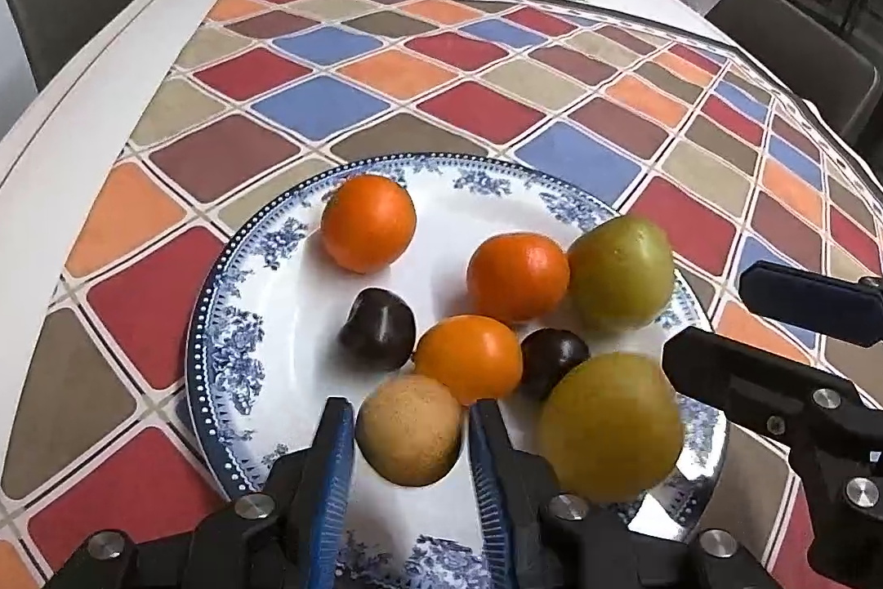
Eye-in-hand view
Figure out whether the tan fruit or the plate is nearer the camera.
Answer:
the tan fruit
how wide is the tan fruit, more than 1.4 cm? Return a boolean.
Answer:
true
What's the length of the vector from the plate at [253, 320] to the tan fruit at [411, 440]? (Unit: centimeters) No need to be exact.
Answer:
10 cm
